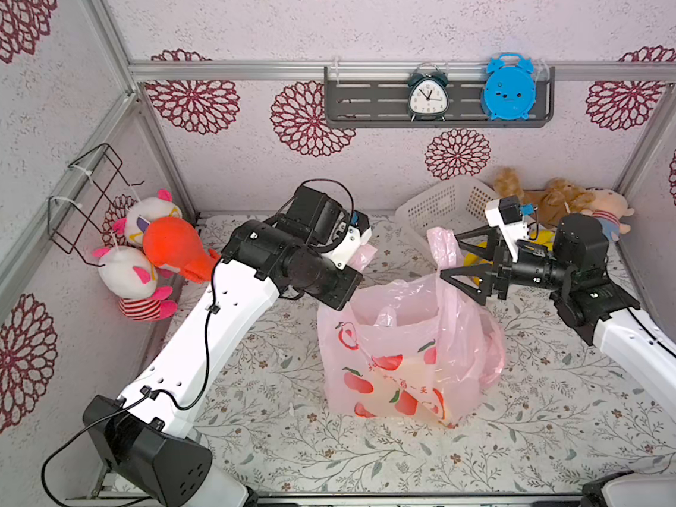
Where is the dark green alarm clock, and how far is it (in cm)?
(428, 94), 91.8 cm
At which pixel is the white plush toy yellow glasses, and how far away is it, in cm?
(139, 217), 89.3 cm
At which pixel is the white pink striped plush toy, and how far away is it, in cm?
(125, 273), 84.1 cm
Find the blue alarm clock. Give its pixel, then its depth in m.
(510, 90), 0.911 m
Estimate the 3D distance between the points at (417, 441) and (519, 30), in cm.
84.6
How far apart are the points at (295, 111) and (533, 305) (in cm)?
72.4
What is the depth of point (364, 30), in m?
0.90
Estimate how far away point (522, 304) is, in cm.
105.0
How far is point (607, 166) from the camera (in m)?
1.17
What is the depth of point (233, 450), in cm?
84.1
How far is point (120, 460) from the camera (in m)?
0.46
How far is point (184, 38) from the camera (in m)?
0.91
